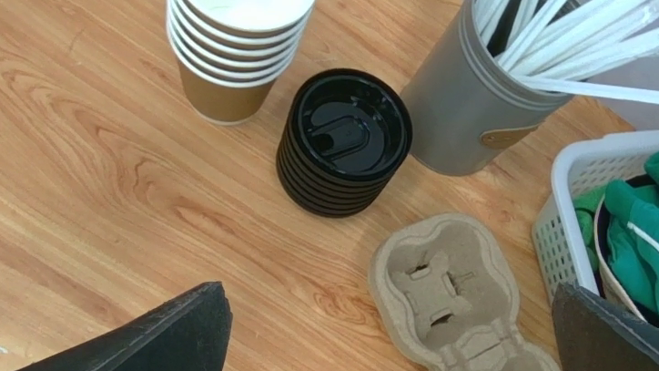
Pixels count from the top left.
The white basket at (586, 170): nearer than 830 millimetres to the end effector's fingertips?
yes
